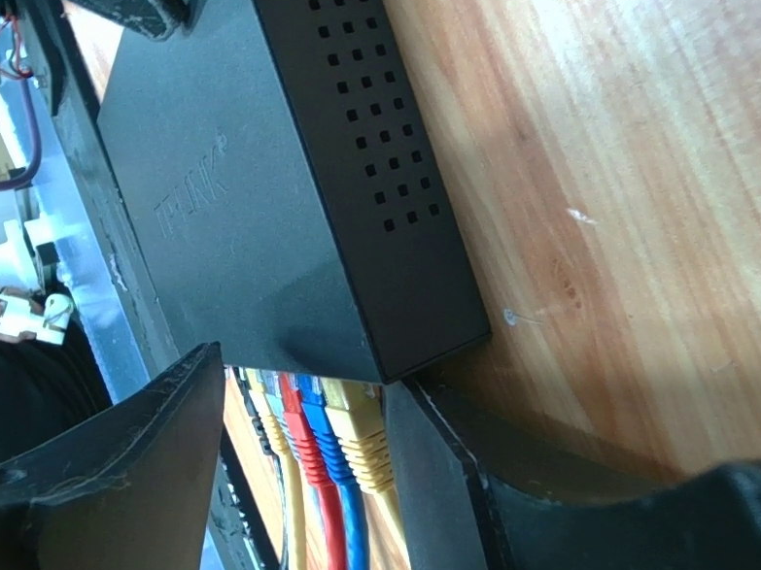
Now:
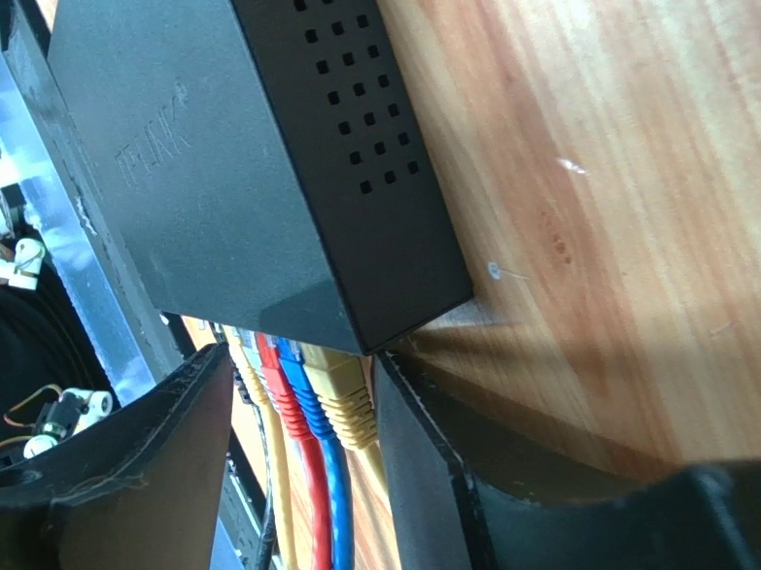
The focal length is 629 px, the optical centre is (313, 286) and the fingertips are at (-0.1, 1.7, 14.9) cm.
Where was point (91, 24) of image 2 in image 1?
[142, 85]
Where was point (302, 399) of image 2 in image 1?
[323, 443]
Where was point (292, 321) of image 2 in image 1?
[315, 355]
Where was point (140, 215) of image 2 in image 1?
[173, 265]
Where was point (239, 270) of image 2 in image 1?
[266, 310]
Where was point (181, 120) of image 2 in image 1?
[219, 168]
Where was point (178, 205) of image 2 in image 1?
[211, 251]
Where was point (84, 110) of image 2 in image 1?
[127, 165]
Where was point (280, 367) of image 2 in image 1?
[302, 411]
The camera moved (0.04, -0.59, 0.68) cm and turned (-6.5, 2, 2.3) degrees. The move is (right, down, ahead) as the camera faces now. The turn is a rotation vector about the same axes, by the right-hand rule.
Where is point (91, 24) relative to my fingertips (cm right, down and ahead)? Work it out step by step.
In image 1: (142, 85)
Lens distortion: small, but the shift is too small to rely on once the turn is undone
Depth by eye: about 15.5 cm
Right of the camera = (x - centre x) * depth / focal length = (91 - 313) * 15.5 / 629 = -5.5 cm
Down from the camera = (y - centre y) * depth / focal length = (24 - 286) * 15.5 / 629 = -6.5 cm
From the fingertips = (right, down, depth) - fingertips = (-5.5, -6.5, 15.5) - (-0.1, 1.7, 14.9) = (-5.4, -8.2, 0.6) cm
Would the fingertips close on that exact spot? no
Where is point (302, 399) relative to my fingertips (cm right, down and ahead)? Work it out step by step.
In image 1: (323, 443)
Lens distortion: small
Without the rotation = (323, 443) rotated by (6.5, -2, -2.3) degrees = (306, 369)
Parallax in y = 369 - 399 = -30 px
Pixels from centre = 369 - 286 = 83 px
Depth = (focal length * move down - pixels from centre * move ahead) / parallax = (629 * (-0.59) - 83 * 0.68) / (-30) = (-371.11 - 56.44) / (-30) = -427.55 / (-30) = 14.3 cm
Right of the camera = (x - centre x) * depth / focal length = (302 - 313) * 14.3 / 629 = -0.3 cm
Down from the camera = (y - centre y) * depth / focal length = (399 - 286) * 14.3 / 629 = 2.6 cm
From the fingertips = (right, down, depth) - fingertips = (-0.3, 2.6, 14.3) - (-0.1, 1.7, 14.9) = (-0.2, 0.9, -0.6) cm
Would the fingertips close on that exact spot? yes
